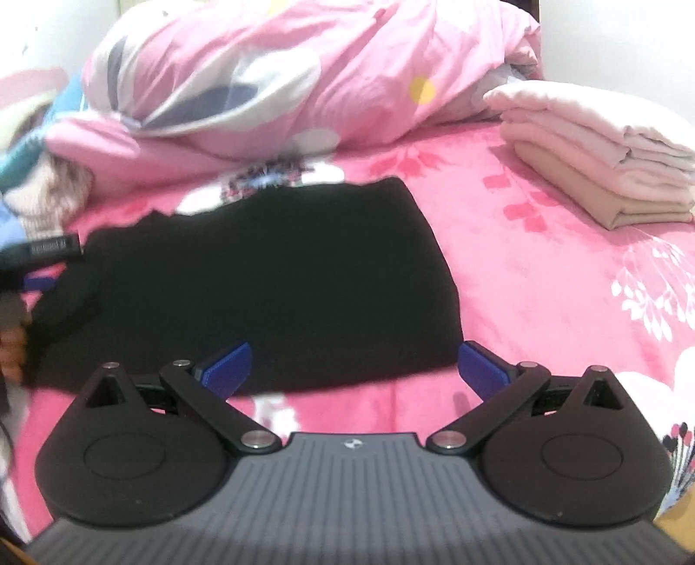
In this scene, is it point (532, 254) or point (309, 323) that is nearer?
point (309, 323)

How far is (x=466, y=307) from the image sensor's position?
0.706 ft

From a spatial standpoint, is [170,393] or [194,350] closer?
[170,393]

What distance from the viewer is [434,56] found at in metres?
0.478

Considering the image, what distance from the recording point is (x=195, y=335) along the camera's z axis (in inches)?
8.09

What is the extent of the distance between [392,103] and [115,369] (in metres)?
0.498

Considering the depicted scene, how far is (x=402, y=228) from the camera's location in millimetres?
291

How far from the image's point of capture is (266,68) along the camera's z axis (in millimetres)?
389

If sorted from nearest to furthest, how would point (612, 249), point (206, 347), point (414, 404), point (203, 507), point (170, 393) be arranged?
point (203, 507) → point (170, 393) → point (414, 404) → point (206, 347) → point (612, 249)

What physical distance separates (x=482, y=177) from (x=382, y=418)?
0.366 meters

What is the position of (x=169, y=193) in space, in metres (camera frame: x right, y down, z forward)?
(-0.309, -0.124, 0.470)

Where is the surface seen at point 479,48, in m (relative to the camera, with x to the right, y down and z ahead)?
(0.263, -0.453, 0.520)

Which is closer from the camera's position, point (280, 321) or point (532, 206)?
point (280, 321)

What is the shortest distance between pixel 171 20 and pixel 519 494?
63.5cm

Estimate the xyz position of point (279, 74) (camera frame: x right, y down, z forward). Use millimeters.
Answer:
(-105, -274, 391)

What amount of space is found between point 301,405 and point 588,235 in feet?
1.062

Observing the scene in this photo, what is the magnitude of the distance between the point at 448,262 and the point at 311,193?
0.189m

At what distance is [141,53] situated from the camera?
35.0cm

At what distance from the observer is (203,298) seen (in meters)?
0.238

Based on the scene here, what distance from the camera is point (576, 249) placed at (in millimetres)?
261

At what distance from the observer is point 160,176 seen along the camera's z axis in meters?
0.462

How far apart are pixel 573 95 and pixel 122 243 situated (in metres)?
0.568

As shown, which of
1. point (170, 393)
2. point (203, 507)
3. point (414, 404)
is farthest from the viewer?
point (414, 404)
